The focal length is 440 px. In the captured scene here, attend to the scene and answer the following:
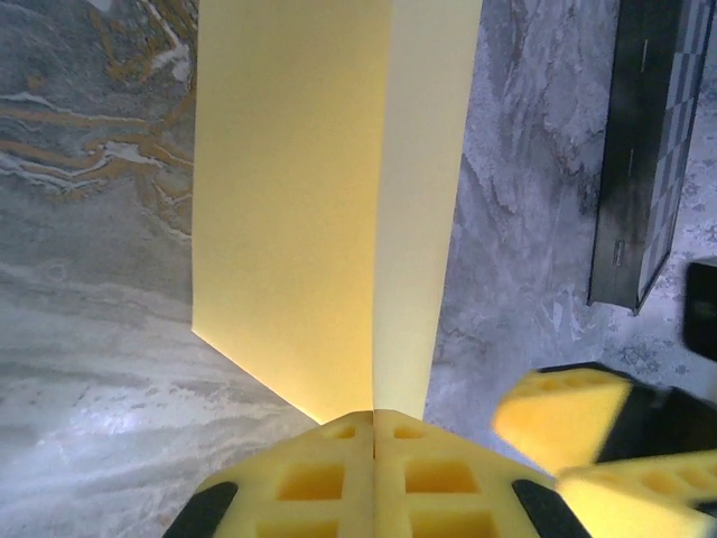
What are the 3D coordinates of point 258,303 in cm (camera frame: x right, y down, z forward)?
(-2.4, 0.8, 10.0)

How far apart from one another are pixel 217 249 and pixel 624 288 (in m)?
0.400

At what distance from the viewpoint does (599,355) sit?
20.62 inches

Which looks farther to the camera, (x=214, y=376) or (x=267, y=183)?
(x=214, y=376)

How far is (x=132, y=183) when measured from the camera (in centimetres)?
9.2

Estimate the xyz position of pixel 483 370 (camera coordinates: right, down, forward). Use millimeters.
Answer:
(70, 59, 256)

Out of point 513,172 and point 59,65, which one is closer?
point 59,65

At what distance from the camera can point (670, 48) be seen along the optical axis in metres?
0.321

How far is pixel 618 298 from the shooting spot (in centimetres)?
40.2

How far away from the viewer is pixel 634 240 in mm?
378

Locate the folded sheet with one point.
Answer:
(303,202)

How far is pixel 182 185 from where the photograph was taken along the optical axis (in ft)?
0.330

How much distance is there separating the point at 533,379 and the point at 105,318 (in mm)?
180

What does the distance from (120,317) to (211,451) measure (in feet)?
0.157

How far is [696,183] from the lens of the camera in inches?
20.67

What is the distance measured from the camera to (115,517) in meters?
0.103

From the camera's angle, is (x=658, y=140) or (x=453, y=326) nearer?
(x=453, y=326)

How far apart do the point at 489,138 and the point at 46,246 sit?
0.607 feet
